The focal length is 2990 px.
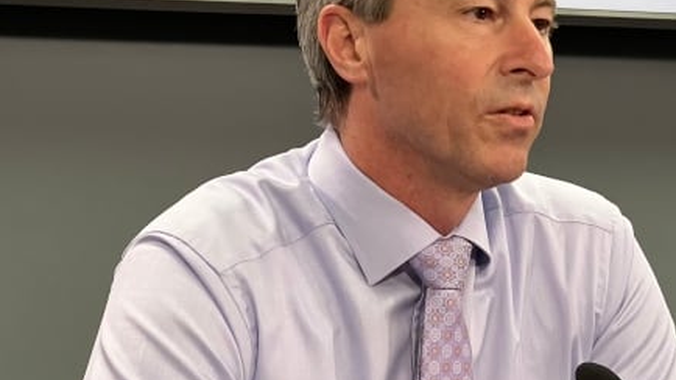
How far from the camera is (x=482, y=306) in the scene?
11.0 ft

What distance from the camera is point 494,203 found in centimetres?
352

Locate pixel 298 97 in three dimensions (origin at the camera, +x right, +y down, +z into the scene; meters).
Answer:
(-0.07, -0.17, 5.39)

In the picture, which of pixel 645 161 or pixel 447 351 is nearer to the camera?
pixel 447 351

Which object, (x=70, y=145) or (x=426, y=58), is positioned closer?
(x=426, y=58)

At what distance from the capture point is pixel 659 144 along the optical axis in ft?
18.9

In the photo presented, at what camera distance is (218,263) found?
3087 mm

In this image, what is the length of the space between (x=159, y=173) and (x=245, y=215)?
6.76 ft

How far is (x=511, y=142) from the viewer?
3.23 m

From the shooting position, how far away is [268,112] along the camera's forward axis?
5370mm

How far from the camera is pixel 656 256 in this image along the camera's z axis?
19.1 feet

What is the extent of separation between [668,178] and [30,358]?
1349 millimetres

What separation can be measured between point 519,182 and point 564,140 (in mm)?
2035

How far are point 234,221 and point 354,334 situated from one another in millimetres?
176

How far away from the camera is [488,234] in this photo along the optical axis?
3448 mm

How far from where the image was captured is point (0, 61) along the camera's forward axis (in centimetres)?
508

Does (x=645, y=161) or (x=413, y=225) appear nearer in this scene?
(x=413, y=225)

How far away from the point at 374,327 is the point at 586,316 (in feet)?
1.13

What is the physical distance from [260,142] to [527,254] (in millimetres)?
1959

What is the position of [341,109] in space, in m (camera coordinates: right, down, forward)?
(0.00, -0.09, 3.53)

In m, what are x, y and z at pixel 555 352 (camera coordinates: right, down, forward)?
(0.25, 0.18, 3.38)
